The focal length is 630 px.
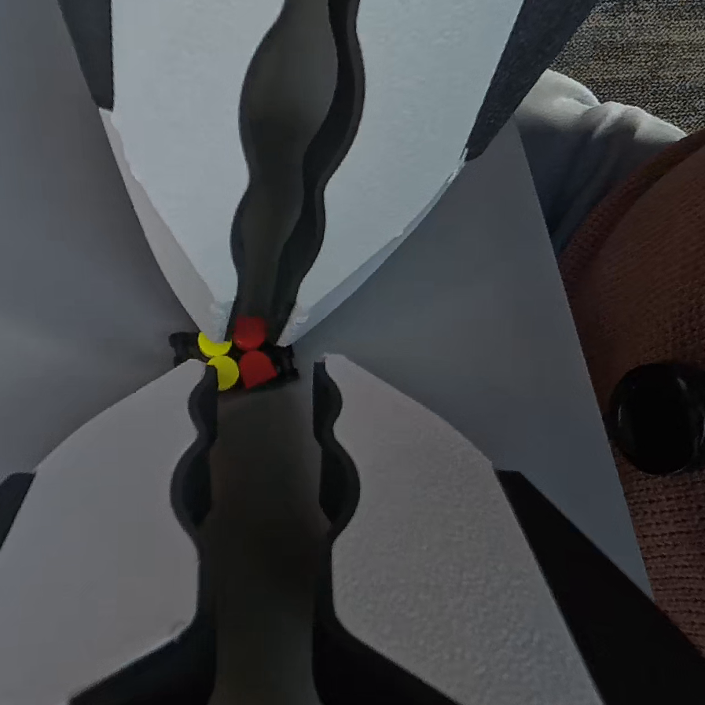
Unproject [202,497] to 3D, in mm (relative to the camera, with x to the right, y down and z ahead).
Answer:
(-26, 25, 102)

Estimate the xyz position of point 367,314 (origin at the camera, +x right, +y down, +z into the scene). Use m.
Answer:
(0.002, -0.009, 0.170)

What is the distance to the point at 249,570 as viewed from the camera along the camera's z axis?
0.462 feet

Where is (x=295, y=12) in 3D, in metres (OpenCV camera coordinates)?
(-0.019, -0.098, 0.195)

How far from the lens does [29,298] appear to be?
149 millimetres

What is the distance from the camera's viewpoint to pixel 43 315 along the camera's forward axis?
0.487 ft

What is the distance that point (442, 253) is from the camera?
0.595 feet

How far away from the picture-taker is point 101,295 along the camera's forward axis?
15.4 cm

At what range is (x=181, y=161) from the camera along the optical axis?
0.111 metres

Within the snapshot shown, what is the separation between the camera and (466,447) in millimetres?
101

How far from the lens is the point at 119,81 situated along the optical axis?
0.102m

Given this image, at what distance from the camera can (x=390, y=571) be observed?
7.7cm
